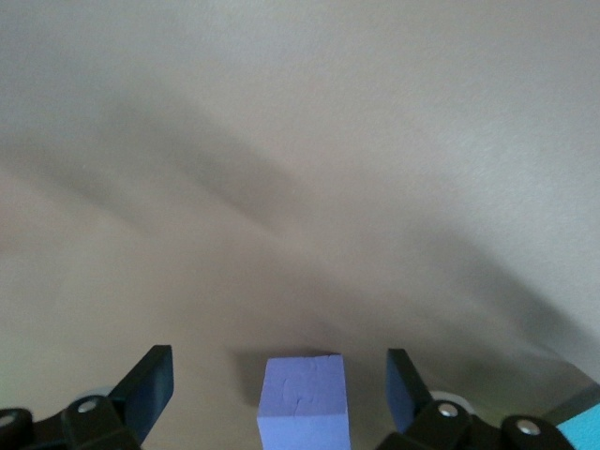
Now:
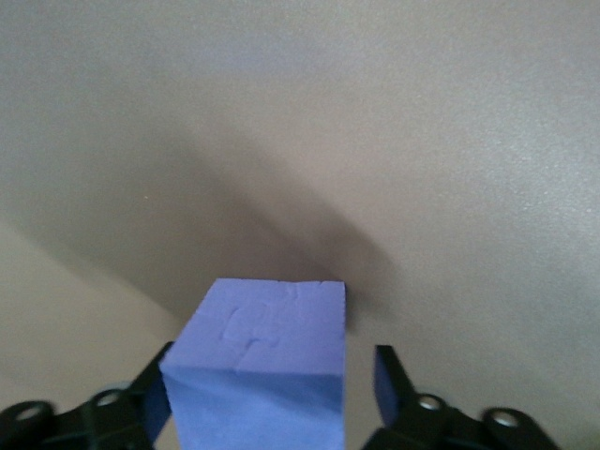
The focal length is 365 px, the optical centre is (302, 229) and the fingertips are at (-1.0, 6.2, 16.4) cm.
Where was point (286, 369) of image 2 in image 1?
[320, 414]
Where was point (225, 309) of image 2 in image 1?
[279, 380]
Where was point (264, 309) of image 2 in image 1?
[301, 378]
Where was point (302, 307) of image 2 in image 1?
[321, 375]
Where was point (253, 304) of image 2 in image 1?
[294, 375]
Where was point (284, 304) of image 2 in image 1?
[311, 373]
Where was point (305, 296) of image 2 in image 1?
[321, 367]
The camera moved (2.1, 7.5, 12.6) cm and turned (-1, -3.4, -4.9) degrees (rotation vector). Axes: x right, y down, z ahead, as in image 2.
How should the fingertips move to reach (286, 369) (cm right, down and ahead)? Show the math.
Match in image 1: (320, 414)
Lens distortion: small
Without the rotation = (320, 414) rotated by (1, 3.4, 4.9) degrees = (326, 408)
Parallax in x = 326 − 286 = 40 px
Pixels from centre = 326 − 302 = 24 px
Depth = (focal length × move right − pixels from centre × move ahead) / parallax = (365 × 2.1 − 24 × 12.6) / 40 = (766.5 − 302.4) / 40 = 464.1 / 40 = 11.6 cm
Right of the camera = (x − centre x) × depth / focal length = (286 − 302) × 11.6 / 365 = -0.5 cm
Down from the camera = (y − centre y) × depth / focal length = (369 − 229) × 11.6 / 365 = 4.4 cm
From the fingertips = (right, down, depth) − fingertips = (-0.5, 4.4, 11.6) − (-1.0, 6.2, 16.4) = (0.5, -1.8, -4.8) cm
If I closed now, would that point be between the fingertips? no
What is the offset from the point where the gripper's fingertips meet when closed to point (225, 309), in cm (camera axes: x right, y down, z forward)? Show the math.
Match in image 1: (279, 380)
Lens distortion: small
Without the rotation = (279, 380) rotated by (1, 3.4, 4.9) degrees = (288, 371)
Parallax in x = 288 − 225 = 63 px
Pixels from centre = 288 − 302 = -14 px
Depth = (focal length × move right − pixels from centre × move ahead) / parallax = (365 × 2.1 − (-14) × 12.6) / 63 = (766.5 − (-176.4)) / 63 = 942.9 / 63 = 15.0 cm
Right of the camera = (x − centre x) × depth / focal length = (225 − 302) × 15.0 / 365 = -3.2 cm
Down from the camera = (y − centre y) × depth / focal length = (309 − 229) × 15.0 / 365 = 3.3 cm
From the fingertips = (right, down, depth) − fingertips = (-3.2, 3.3, 15.0) − (-1.0, 6.2, 16.4) = (-2.2, -2.9, -1.4) cm
If I closed now, would that point be between the fingertips? no
